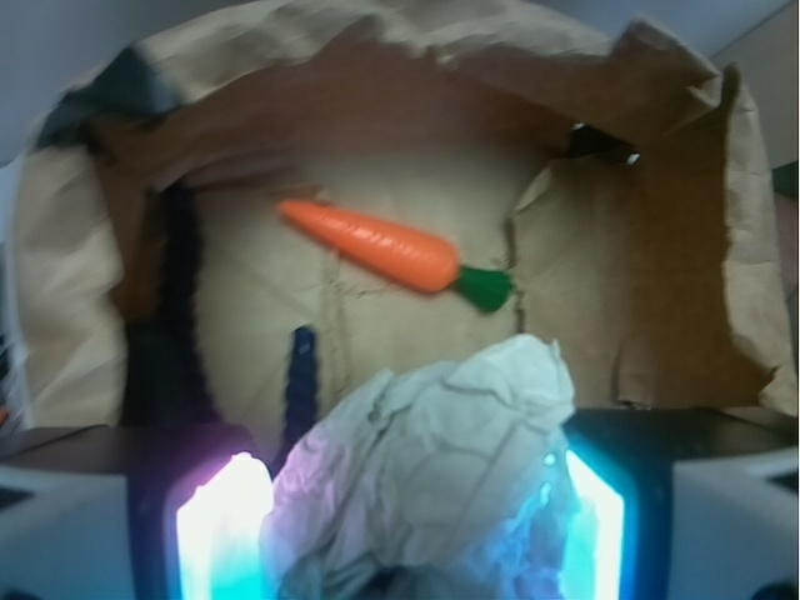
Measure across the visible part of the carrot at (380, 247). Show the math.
Physical size ≈ 13.1 cm
Edge pixels: (282, 215), (510, 290)
Size in pixels = √((510 - 282)² + (290 - 215)²) = 240 px
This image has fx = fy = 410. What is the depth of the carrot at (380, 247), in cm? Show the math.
Distance = focal length · physical size / size in pixels = 410 · 13.1 / 240 = 22.4 cm
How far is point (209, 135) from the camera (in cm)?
19.4
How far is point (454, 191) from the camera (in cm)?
24.3
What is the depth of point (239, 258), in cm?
23.0
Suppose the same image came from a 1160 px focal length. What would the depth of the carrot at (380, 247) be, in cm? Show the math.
Distance = focal length · physical size / size in pixels = 1160 · 13.1 / 240 = 63.3 cm
